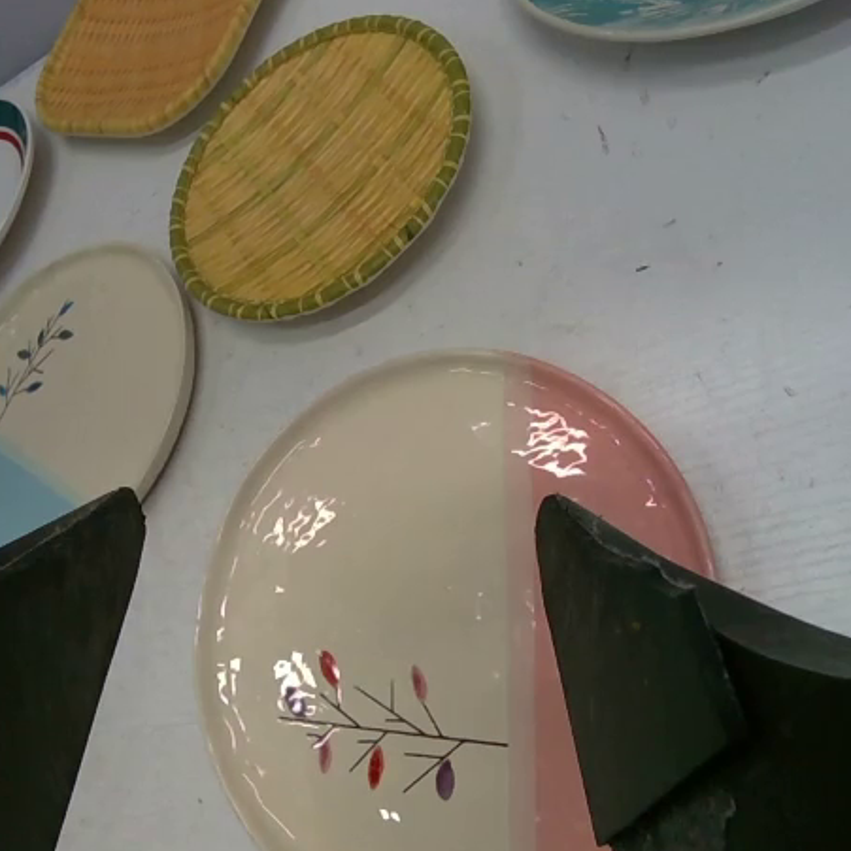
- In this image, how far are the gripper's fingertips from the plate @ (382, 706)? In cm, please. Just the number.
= 15.1
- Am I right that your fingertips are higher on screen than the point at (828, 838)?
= yes
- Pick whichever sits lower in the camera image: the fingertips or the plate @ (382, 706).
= the plate @ (382, 706)
